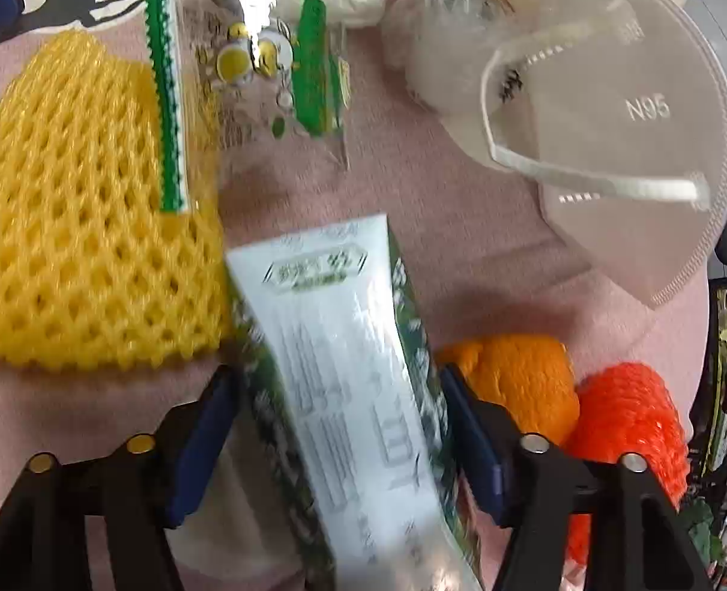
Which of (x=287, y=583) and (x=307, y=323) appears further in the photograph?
(x=287, y=583)

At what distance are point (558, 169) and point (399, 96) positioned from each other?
7.7 cm

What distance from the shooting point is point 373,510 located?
0.077m

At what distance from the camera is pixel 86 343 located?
0.219 ft

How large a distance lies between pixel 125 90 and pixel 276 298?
0.070m

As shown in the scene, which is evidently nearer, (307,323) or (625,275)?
(307,323)

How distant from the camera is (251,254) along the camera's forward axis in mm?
88

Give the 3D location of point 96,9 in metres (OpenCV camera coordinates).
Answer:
(-0.099, -0.107, 0.079)

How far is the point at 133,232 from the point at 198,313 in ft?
0.089

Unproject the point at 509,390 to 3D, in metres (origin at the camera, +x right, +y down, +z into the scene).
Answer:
(0.048, 0.031, 0.111)

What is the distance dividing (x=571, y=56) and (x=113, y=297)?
0.128m

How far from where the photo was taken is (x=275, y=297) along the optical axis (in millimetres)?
84

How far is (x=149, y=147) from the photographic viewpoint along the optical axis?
0.244 ft

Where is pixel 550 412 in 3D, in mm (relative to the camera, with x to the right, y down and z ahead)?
(63, 39, 108)

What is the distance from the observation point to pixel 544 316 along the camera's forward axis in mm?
145

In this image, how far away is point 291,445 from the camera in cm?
7.9

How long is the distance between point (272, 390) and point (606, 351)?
15.3 cm

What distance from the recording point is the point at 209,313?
9.2 centimetres

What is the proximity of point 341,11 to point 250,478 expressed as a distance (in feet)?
0.535

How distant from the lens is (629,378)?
0.403 ft
